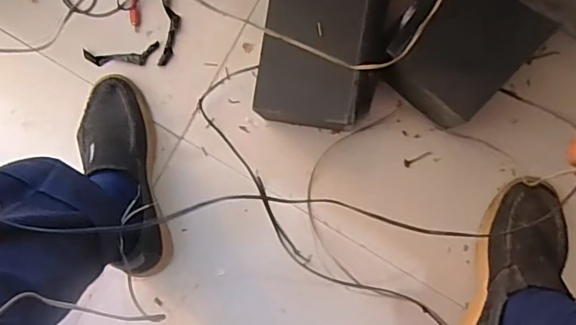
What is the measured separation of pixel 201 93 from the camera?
676mm

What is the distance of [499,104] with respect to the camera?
650 millimetres

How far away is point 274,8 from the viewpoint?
554mm

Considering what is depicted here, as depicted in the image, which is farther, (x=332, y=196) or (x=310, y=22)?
(x=332, y=196)

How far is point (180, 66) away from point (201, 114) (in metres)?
0.07

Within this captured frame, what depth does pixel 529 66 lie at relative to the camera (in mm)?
657

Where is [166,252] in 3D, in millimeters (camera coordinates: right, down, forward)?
(-168, 124, 679)

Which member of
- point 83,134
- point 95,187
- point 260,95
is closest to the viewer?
point 95,187

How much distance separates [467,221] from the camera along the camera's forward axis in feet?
2.15

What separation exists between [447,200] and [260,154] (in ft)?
0.82

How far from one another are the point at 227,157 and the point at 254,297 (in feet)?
0.64

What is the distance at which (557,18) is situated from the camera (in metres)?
0.52

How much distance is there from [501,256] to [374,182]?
173mm

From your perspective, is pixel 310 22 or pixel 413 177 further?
pixel 413 177

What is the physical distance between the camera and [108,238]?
0.52 meters

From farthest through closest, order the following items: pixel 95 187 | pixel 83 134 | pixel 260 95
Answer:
1. pixel 83 134
2. pixel 260 95
3. pixel 95 187

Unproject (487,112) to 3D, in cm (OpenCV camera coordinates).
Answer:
(25.0, -6.3, 65.4)

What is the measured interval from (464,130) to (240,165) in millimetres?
293

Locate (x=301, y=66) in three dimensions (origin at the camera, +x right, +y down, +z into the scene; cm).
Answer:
(1.4, -10.3, 55.0)

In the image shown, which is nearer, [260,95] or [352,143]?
[260,95]

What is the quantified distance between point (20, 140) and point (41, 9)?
0.18 meters

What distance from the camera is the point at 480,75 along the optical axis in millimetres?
548

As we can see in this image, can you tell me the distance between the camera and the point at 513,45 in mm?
546
